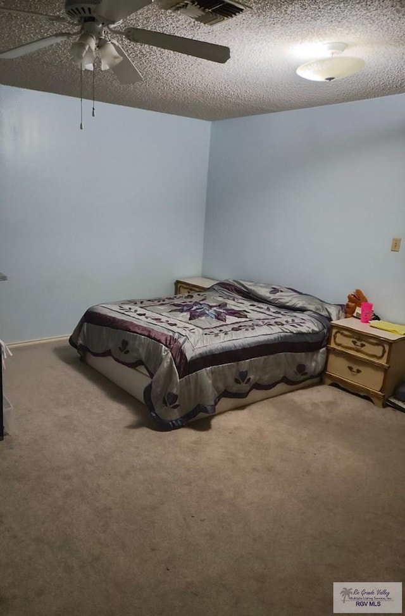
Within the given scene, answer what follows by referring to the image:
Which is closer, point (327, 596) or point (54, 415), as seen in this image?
point (327, 596)

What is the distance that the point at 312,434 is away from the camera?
2879mm

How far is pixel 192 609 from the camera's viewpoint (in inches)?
63.7

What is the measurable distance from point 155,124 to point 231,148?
2.73ft

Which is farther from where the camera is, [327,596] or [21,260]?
[21,260]

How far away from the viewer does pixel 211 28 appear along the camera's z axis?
2.24 metres

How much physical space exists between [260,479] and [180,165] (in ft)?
11.7

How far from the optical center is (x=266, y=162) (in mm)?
4480

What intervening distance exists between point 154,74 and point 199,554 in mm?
2879

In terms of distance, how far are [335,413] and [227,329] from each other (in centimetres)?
95

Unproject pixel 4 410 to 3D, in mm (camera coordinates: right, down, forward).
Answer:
(-1132, 583, 2609)

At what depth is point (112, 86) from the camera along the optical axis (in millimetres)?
3525

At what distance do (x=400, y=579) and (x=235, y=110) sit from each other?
12.7 ft

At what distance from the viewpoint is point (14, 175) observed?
12.9 feet

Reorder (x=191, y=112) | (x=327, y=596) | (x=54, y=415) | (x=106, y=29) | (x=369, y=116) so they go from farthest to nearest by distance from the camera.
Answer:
(x=191, y=112) > (x=369, y=116) > (x=54, y=415) > (x=106, y=29) > (x=327, y=596)

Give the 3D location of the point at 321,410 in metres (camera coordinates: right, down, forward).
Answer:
(0.84, 0.72, 3.22)

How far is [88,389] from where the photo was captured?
11.0 feet

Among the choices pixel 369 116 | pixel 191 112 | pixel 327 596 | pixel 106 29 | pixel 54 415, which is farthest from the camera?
pixel 191 112

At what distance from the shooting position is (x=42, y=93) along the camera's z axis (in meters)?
3.91

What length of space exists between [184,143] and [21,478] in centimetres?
377

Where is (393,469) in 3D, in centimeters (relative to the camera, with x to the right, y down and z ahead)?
(106, 90, 254)

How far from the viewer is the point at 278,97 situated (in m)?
3.63
